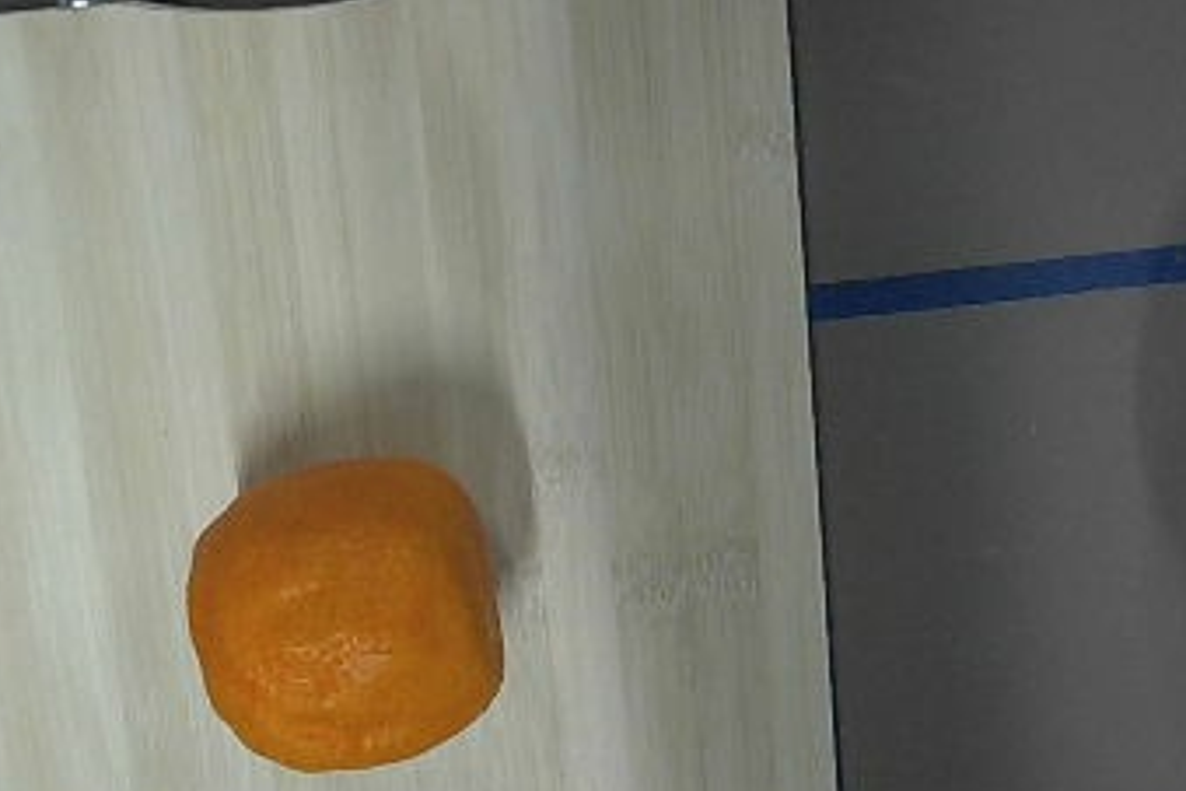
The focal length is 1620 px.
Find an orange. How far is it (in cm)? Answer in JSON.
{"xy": [344, 579], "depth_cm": 35.8}
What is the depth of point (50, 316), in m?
0.413
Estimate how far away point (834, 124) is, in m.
0.413
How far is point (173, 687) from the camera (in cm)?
43.2
